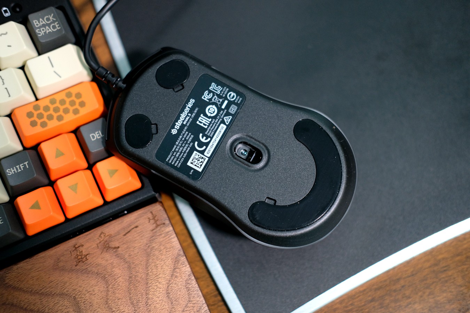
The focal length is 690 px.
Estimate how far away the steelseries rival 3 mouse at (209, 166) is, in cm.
32.7
